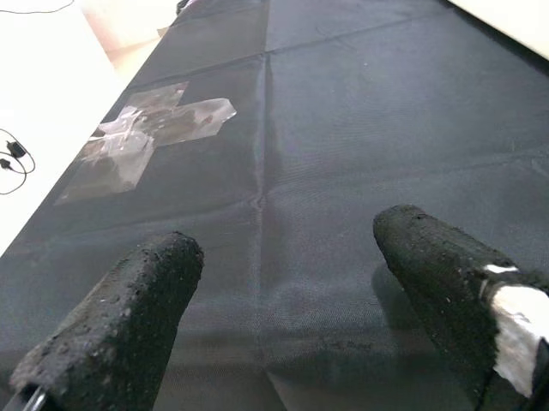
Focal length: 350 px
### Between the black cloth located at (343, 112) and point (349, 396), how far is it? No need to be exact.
16 cm

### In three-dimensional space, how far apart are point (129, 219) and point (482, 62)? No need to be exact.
24 cm

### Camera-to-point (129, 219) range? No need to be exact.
20 cm

